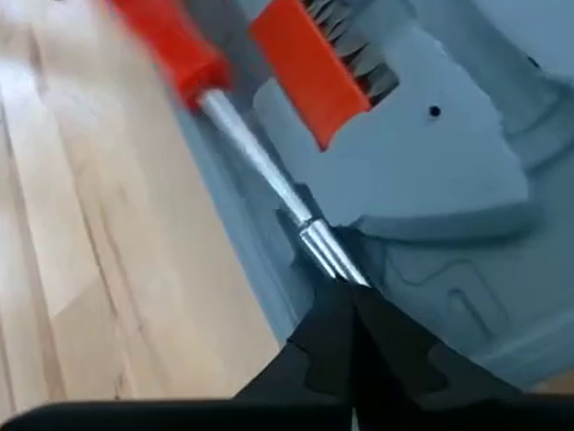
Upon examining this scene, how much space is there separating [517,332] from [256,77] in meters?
0.089

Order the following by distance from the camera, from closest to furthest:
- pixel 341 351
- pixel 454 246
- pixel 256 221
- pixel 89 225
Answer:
pixel 341 351, pixel 454 246, pixel 256 221, pixel 89 225

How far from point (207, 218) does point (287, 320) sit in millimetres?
35

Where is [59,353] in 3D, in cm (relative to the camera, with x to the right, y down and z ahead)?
(-7.4, 4.5, 15.2)

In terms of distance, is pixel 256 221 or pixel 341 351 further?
pixel 256 221

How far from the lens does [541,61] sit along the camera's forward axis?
8.6 centimetres

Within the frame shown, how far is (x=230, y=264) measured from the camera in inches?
4.63

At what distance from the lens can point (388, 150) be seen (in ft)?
0.335

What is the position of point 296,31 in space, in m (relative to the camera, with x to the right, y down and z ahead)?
(0.003, -0.047, 0.117)

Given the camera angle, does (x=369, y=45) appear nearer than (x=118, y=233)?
Yes

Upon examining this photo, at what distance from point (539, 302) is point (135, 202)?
0.108 metres

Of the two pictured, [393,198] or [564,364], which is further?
[393,198]

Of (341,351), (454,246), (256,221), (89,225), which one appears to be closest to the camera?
(341,351)

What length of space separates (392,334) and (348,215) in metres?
0.035

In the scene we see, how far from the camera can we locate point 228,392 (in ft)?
0.373

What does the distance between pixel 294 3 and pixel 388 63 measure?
0.032m

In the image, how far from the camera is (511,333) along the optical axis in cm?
8.6

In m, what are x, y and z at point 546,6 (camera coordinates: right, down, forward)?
(0.050, -0.040, 0.086)

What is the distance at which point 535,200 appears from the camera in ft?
0.283

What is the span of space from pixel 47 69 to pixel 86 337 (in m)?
0.093

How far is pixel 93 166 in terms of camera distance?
0.484 ft

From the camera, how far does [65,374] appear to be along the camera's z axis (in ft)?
0.490

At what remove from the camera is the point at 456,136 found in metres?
0.095
